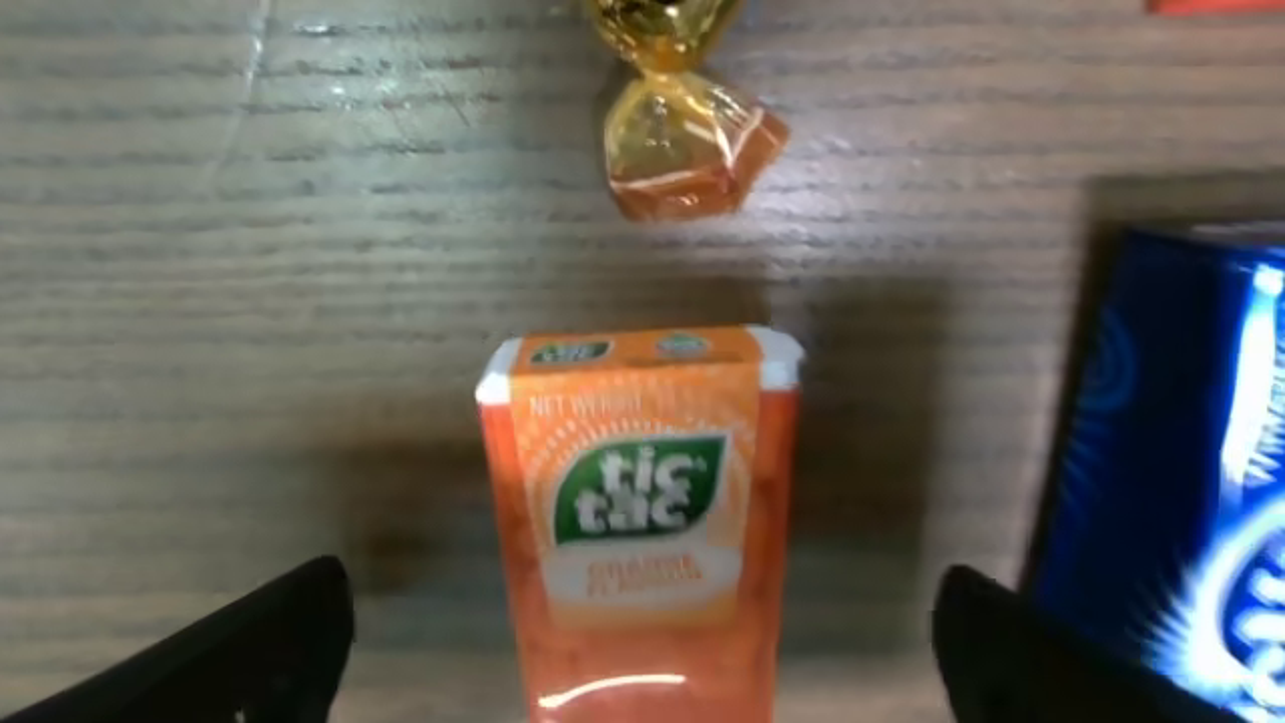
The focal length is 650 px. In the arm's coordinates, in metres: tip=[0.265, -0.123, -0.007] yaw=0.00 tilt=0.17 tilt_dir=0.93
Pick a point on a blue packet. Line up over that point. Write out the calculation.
Blue packet: pixel (1185, 462)
Spot straight below the gripper: (628, 573)
Error right in the image: about 0.069 m
Error up in the image: about 0.028 m
Image right, in the arm's axes = (cos(yaw), sin(yaw)) = (cos(0.00), sin(0.00)) = (1.000, 0.000)
Image up, in the arm's axes = (-sin(yaw), cos(yaw)) = (0.000, 1.000)
Move = error right * image right + error up * image up = 0.069 * (1.000, 0.000) + 0.028 * (0.000, 1.000) = (0.069, 0.028) m
New position = tip + move = (0.265, -0.123) + (0.069, 0.028) = (0.334, -0.095) m
Length of the move = sqrt(0.069^2 + 0.028^2) = 0.074 m
Lined up already (within 0.02 m)? 0.074 >= 0.02, so no
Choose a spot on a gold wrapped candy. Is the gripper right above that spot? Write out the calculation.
Gold wrapped candy: pixel (683, 137)
Spot straight below the gripper: (628, 573)
Error right in the image: about 0.005 m
Error up in the image: about 0.065 m
Image right, in the arm's axes = (cos(yaw), sin(yaw)) = (cos(0.00), sin(0.00)) = (1.000, 0.000)
Image up, in the arm's axes = (-sin(yaw), cos(yaw)) = (0.000, 1.000)
Move = error right * image right + error up * image up = 0.005 * (1.000, 0.000) + 0.065 * (0.000, 1.000) = (0.005, 0.065) m
New position = tip + move = (0.265, -0.123) + (0.005, 0.065) = (0.270, -0.058) m
Length of the move = sqrt(0.005^2 + 0.065^2) = 0.065 m
Lined up (within 0.02 m)? 0.065 >= 0.02, so no
